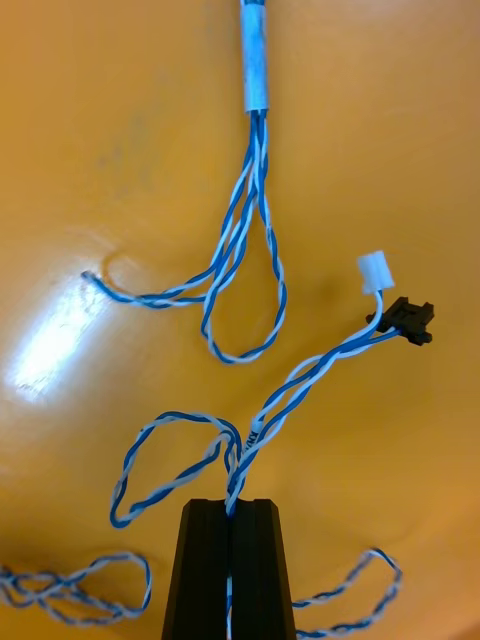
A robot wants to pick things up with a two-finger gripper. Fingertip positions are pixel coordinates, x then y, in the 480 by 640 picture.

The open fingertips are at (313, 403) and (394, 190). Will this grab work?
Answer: No

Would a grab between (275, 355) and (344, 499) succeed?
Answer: No

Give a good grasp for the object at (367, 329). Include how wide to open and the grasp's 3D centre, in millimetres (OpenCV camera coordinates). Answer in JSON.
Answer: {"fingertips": [[353, 217], [420, 399]], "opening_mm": 57, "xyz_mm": [42, -1, 106]}

